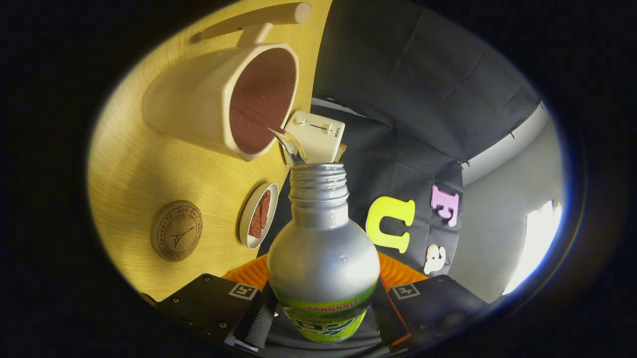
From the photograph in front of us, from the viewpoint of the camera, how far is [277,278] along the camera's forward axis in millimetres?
74

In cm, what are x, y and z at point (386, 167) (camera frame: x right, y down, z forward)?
(35.3, -11.2, 84.6)

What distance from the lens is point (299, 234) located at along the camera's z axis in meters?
0.080

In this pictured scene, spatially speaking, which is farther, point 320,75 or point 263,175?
point 320,75

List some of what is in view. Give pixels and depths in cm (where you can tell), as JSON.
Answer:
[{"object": "round cork coaster", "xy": [176, 231]}, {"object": "little dish", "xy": [258, 215], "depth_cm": 33.9}, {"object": "bottle", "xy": [323, 258], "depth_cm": 7.0}, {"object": "cream cup", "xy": [219, 102]}, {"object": "wooden table", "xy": [129, 169]}]

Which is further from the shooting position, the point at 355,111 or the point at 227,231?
the point at 355,111

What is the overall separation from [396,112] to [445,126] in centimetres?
38.0

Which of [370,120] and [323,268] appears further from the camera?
[370,120]

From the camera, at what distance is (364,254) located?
78 mm

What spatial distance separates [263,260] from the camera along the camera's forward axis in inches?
4.22

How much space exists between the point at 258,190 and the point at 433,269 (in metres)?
1.123

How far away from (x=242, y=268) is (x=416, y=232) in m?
0.926

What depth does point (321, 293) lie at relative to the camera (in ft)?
0.210

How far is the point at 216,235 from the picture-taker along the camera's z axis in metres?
0.208

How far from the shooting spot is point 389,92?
0.732 metres

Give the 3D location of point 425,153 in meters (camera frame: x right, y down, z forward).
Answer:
(0.725, -0.255, 0.965)

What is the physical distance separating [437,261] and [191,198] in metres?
1.224

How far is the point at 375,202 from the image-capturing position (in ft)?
2.496
